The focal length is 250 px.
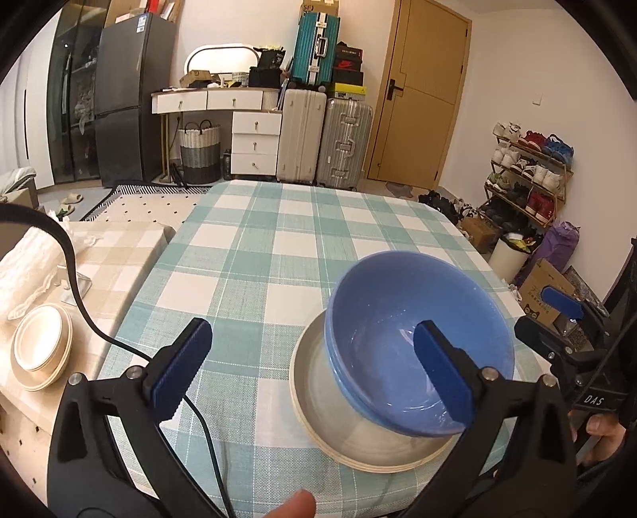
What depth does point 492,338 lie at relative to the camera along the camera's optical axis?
0.203m

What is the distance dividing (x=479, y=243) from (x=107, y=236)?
2.329m

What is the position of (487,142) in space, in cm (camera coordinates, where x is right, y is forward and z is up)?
(193.4, 199.7, 117.1)

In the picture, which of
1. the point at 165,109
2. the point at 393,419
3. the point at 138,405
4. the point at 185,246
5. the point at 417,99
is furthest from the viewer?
the point at 417,99

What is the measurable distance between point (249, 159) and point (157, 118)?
1.056 meters

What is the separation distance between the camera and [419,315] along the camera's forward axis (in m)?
0.261

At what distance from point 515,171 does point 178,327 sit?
2.351 meters

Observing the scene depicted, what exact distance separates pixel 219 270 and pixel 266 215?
22.9cm

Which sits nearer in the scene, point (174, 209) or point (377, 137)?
point (174, 209)

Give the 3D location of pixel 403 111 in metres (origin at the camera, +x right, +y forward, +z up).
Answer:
(1.037, 2.316, 1.552)

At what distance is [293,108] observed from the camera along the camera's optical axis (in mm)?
1684

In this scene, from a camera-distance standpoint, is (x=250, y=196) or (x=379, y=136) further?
(x=379, y=136)

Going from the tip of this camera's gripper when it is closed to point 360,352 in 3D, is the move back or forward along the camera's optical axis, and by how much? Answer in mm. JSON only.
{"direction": "forward", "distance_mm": 107}

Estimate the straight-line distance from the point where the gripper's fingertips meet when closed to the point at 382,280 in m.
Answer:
0.147

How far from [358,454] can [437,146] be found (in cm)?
324.7

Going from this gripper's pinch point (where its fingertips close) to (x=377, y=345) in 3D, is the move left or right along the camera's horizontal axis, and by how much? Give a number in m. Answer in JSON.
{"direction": "right", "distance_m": 0.072}

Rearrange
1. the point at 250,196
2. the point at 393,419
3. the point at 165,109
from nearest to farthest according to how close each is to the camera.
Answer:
1. the point at 393,419
2. the point at 250,196
3. the point at 165,109

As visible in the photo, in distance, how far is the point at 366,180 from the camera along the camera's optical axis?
9.041 feet

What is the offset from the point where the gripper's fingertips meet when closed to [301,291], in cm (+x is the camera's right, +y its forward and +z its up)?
(-1.6, 26.6, -3.4)

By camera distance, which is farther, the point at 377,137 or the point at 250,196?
the point at 377,137

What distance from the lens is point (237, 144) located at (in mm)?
1840

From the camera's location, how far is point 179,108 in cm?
156.0

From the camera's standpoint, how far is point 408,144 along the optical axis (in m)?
2.562

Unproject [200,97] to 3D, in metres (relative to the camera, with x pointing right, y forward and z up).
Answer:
(-0.904, 1.543, 1.225)

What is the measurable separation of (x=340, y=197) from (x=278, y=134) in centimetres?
136.4

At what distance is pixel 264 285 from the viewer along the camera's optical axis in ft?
1.287

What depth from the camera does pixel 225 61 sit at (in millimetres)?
1667
